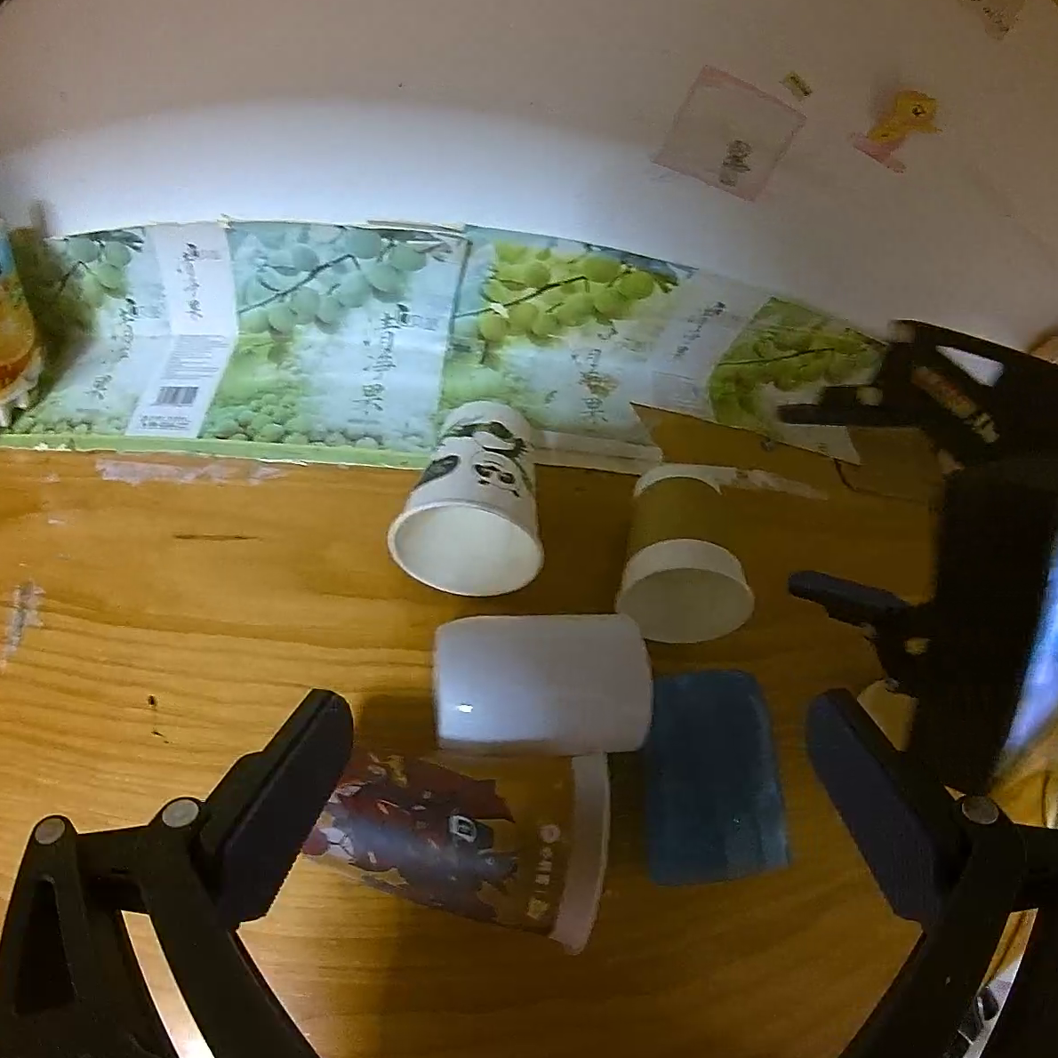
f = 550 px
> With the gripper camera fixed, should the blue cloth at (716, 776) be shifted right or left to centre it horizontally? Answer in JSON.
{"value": "left"}
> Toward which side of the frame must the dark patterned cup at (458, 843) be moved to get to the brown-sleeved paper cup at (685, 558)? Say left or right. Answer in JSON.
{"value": "right"}
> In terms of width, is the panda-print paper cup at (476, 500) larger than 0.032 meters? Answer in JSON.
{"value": true}
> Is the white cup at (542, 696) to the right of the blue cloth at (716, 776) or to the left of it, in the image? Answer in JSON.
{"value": "left"}
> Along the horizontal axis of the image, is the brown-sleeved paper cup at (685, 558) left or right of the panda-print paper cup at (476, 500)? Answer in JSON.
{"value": "right"}
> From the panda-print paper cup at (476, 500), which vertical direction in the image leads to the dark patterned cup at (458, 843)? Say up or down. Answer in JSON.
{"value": "down"}
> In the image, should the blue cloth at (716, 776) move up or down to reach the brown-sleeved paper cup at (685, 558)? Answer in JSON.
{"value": "up"}
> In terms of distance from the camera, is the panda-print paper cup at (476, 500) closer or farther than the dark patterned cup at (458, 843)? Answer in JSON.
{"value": "farther"}
